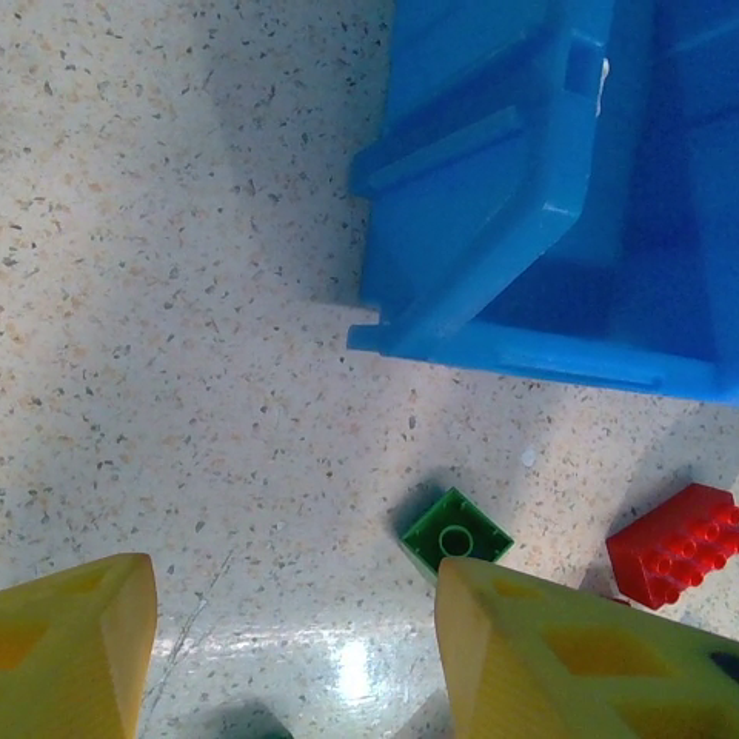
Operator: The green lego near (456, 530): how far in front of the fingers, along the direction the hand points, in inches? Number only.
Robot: 5
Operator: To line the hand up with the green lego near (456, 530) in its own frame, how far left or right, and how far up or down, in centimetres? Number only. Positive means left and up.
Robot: [-7, -9]
